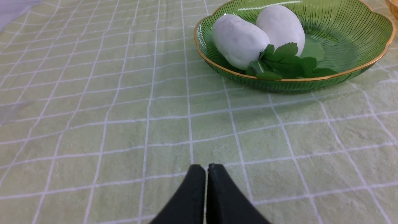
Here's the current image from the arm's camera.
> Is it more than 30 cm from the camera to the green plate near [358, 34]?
yes
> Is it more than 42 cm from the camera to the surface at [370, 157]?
no
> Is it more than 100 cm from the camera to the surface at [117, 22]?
no
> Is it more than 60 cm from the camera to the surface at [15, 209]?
no
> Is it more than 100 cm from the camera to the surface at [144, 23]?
no
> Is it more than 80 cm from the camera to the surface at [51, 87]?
no
